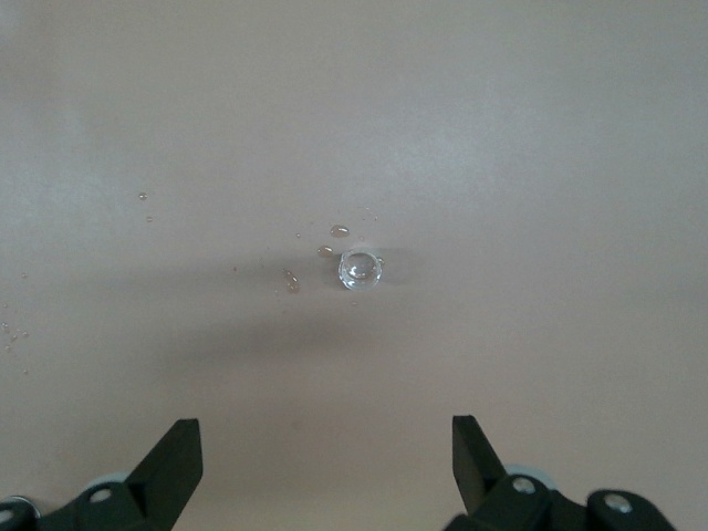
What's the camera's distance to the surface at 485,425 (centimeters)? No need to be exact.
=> 61 cm
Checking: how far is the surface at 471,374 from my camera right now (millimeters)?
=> 595 mm
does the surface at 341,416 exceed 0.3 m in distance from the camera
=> yes
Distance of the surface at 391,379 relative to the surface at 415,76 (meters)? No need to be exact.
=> 0.40 m
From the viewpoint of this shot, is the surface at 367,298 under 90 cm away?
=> yes
